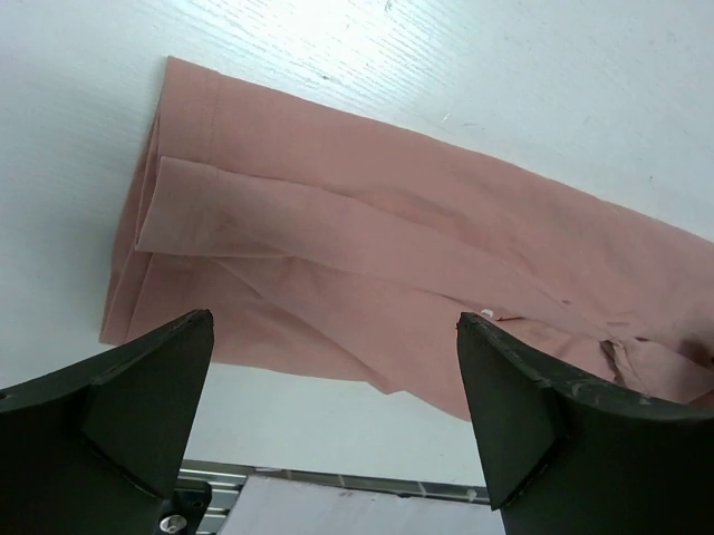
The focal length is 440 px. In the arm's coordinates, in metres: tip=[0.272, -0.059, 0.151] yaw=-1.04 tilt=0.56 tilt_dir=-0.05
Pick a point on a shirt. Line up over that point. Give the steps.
Shirt: at (368, 256)
Where the gripper would land: (275, 220)
Gap right in the image ≈ 0.061 m
Gap up in the image ≈ -0.035 m
Image right, in the arm's axes = (cos(yaw), sin(yaw)) = (cos(-1.04), sin(-1.04)) = (0.506, -0.862)
Image up, in the arm's axes = (-sin(yaw), cos(yaw)) = (0.862, 0.506)
Move = gap right * image right + gap up * image up = 0.061 * (0.506, -0.862) + (-0.035) * (0.862, 0.506) = (0.001, -0.070) m
New position = tip + move = (0.272, -0.059) + (0.001, -0.070) = (0.273, -0.129) m
Distance to move = sqrt(0.001^2 + (-0.070)^2) = 0.070 m
Lined up before moving (within 0.02 m)? 0.070 >= 0.02, so no
